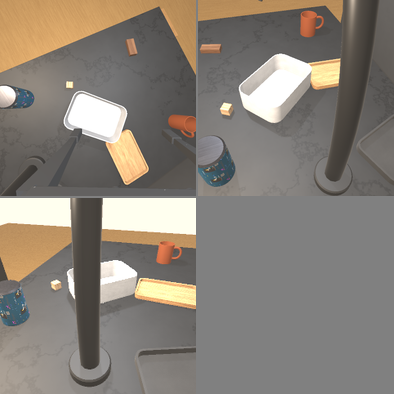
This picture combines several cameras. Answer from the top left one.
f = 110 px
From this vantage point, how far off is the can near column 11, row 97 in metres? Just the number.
0.334
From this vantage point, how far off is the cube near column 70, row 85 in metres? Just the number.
0.437
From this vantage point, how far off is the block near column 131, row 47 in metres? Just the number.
0.485
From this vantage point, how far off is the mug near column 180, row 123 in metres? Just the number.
0.429
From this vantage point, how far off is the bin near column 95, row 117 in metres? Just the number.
0.460
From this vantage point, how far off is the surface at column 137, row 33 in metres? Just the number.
0.513
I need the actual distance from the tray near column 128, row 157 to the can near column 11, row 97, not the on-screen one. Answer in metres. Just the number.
0.490
